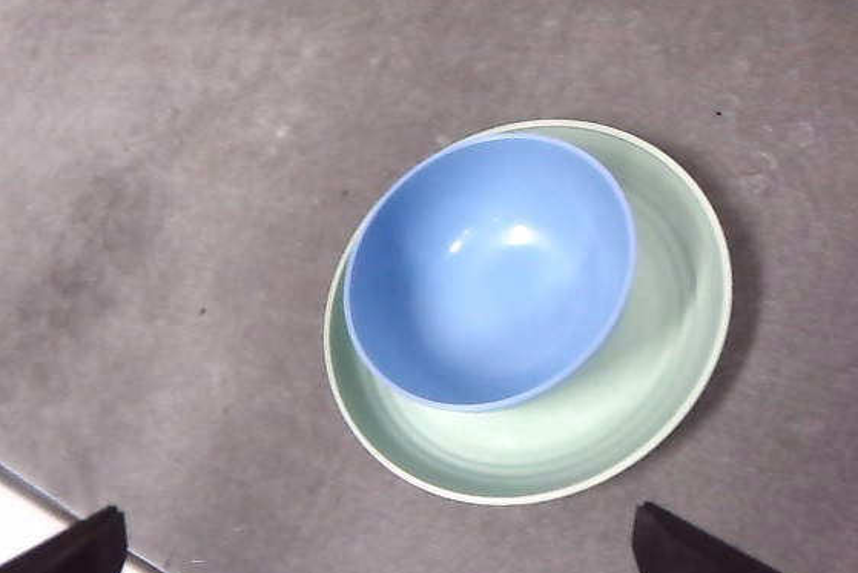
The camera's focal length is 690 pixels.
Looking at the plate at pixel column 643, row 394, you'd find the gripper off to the left in this shot.
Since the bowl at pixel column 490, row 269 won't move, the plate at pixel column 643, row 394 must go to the left in the image to meet it.
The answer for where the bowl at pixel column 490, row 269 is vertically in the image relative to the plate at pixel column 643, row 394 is up.
